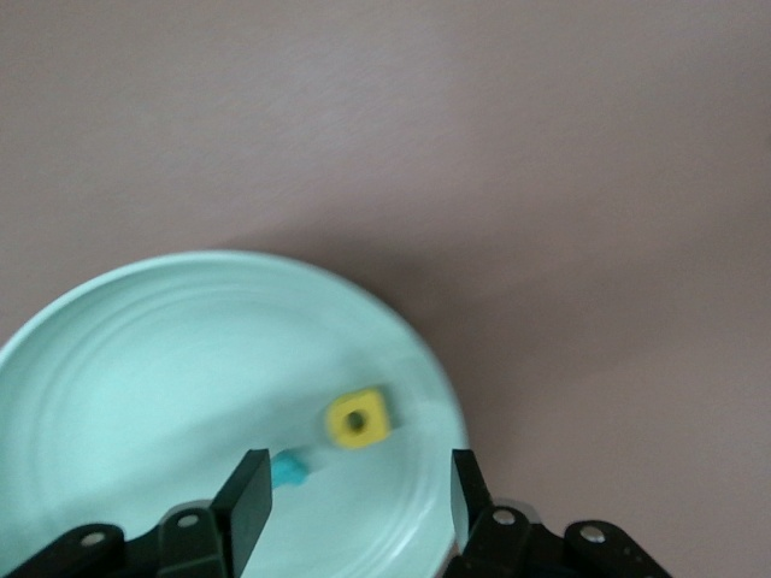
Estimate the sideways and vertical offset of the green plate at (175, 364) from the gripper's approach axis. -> Move 0.081 metres left and 0.029 metres up.
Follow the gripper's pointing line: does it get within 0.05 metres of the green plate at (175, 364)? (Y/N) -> N
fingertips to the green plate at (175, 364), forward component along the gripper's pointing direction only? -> Around 0.036 metres forward.
